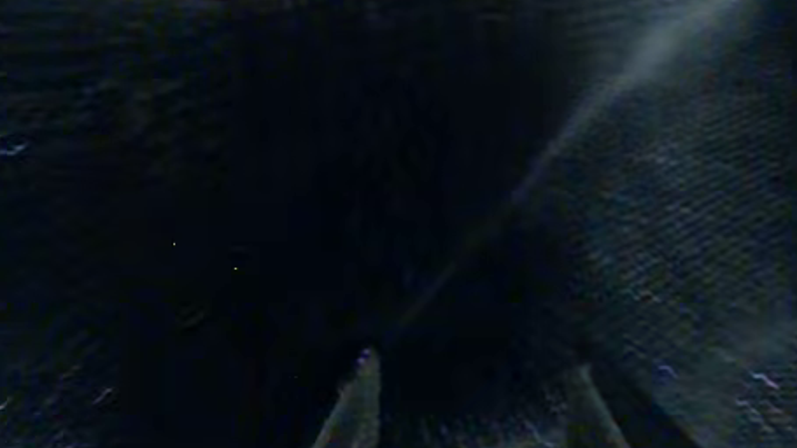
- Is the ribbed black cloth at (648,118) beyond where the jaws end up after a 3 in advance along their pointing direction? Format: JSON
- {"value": true}
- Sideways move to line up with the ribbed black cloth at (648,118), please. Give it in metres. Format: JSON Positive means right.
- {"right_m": 0.061}
